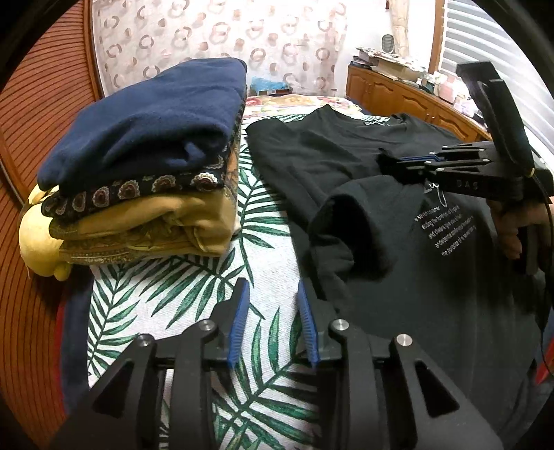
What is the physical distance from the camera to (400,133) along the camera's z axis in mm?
281

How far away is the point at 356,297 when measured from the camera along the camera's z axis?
4.66 inches

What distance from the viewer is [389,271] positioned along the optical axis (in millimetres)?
129

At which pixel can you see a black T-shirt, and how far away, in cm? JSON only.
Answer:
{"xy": [346, 145], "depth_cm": 23.2}

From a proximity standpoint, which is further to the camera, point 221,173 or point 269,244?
point 269,244

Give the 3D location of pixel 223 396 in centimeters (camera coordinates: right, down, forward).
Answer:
(-2.7, 8.9, 8.5)

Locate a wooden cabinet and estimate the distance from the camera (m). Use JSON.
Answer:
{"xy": [398, 93], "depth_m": 1.229}

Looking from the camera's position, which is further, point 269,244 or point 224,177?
point 269,244

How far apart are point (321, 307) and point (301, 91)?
2153mm

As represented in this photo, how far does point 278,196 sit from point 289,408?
0.527ft

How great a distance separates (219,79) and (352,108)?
1.295m

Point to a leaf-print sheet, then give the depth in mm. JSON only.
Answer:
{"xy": [166, 298], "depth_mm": 121}

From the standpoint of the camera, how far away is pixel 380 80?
134.5 cm

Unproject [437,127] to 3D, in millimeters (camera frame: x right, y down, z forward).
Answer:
(370, -234, 338)

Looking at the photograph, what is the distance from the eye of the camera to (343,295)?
4.51 inches

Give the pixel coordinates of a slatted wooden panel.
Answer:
(35, 138)

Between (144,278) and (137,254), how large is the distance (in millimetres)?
19

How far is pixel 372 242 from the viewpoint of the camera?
0.424ft

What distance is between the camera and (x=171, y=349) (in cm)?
6.6

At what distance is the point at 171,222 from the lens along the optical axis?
113 millimetres

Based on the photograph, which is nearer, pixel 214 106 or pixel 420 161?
pixel 214 106
